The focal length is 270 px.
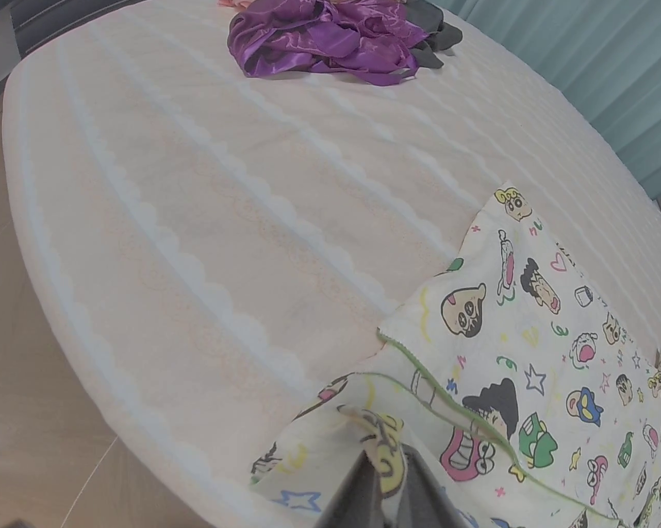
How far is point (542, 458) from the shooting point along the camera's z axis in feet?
0.402

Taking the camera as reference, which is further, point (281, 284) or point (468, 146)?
point (468, 146)

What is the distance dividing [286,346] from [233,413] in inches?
1.91

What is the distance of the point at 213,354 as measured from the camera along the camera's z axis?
0.146 metres

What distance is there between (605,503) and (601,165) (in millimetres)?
807

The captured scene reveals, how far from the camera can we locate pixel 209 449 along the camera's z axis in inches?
4.78

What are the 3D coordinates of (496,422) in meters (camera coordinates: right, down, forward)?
(0.106, 0.103, 0.132)

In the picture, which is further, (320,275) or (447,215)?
(447,215)

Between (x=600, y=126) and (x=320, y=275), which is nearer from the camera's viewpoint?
(x=320, y=275)

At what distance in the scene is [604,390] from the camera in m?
0.165

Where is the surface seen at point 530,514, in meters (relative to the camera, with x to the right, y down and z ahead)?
(0.134, 0.175, 0.100)

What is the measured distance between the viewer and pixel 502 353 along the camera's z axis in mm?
169

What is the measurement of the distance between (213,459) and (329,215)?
17.7 centimetres

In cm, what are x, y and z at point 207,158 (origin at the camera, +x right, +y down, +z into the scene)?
(-10.3, -8.8, 21.4)

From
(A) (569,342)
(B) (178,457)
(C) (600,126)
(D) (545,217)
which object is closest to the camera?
(B) (178,457)

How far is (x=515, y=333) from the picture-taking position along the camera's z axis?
0.598 ft

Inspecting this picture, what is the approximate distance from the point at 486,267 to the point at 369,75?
0.949 feet

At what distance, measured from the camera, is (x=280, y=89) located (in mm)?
278

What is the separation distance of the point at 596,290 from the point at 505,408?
246 mm

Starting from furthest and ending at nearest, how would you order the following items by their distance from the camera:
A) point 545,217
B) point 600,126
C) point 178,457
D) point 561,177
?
point 600,126
point 561,177
point 545,217
point 178,457

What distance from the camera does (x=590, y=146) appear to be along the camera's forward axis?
1.746 ft

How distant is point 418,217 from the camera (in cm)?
22.1

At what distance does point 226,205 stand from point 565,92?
1.556 metres
